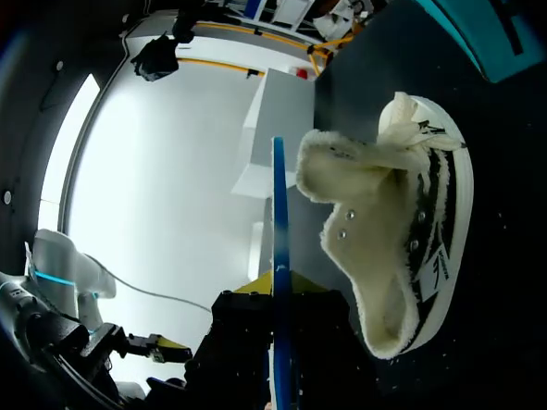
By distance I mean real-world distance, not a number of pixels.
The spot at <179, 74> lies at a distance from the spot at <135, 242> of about 1.66 metres.
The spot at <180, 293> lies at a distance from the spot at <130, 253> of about 0.55 metres.
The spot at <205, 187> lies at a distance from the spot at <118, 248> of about 0.99 metres.
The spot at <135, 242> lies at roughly 1.33 metres from the camera.
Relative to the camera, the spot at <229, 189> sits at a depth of 1.61 metres.
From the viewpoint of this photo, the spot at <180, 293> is 1.40 metres away.
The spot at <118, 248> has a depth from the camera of 1.27 metres.
